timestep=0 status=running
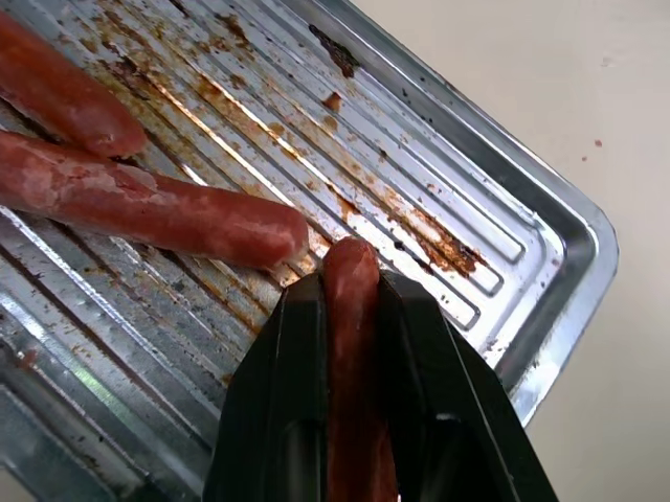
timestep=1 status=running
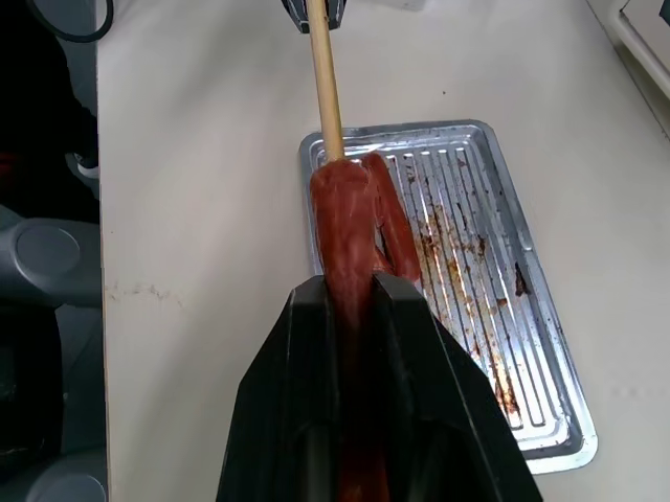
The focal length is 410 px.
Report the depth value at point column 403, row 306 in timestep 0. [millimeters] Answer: 76 mm
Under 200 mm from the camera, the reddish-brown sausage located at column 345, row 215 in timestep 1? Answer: yes
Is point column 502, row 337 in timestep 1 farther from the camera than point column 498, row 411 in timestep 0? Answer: yes
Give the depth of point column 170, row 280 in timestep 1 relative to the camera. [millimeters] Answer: 276 mm
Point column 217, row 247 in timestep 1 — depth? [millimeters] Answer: 282 mm
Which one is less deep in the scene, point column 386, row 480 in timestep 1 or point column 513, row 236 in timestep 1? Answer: point column 386, row 480 in timestep 1
